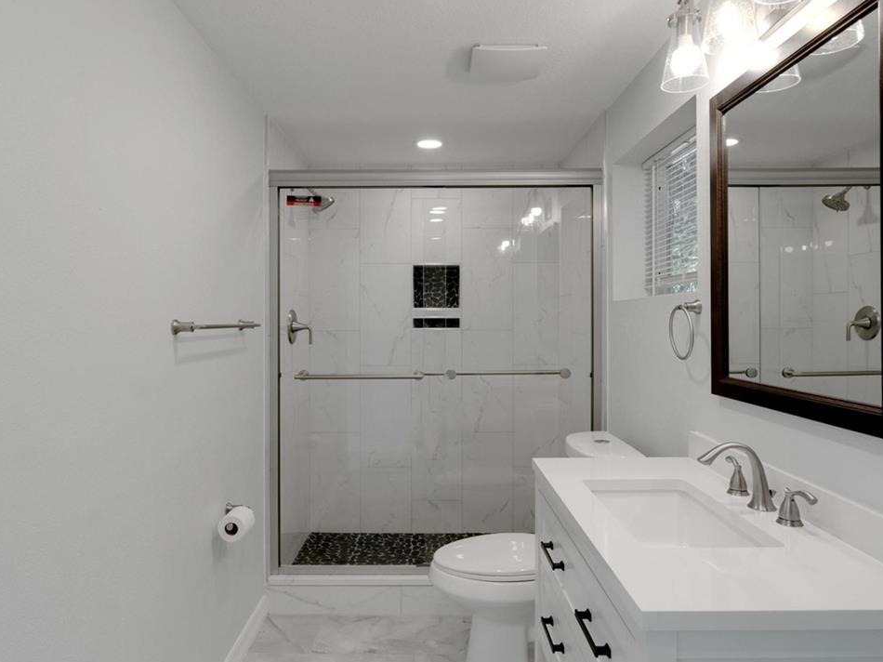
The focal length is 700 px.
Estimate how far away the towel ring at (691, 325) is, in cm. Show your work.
Edge pixels: (693, 300), (682, 361)
True size: about 19.3 cm
Apparent size = sqrt((693 - 682)^2 + (361 - 300)^2) = 62 px
Depth = focal length * true size / apparent size = 700 * 19.3 / 62 = 217.9 cm
